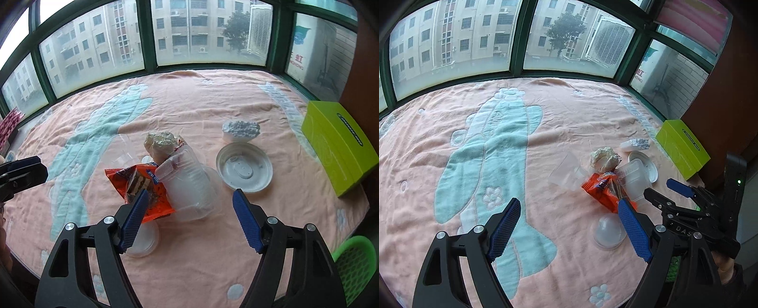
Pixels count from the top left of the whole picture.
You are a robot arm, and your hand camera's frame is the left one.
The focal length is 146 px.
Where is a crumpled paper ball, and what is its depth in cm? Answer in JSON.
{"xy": [161, 143], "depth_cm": 18.9}
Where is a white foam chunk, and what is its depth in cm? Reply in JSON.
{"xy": [240, 130], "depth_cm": 21.1}
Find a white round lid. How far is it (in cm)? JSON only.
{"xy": [244, 169], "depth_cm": 22.2}
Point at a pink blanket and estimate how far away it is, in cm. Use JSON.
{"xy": [213, 249], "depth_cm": 15.3}
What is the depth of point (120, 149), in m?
0.270
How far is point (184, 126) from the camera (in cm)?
30.5
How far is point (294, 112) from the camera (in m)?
0.344
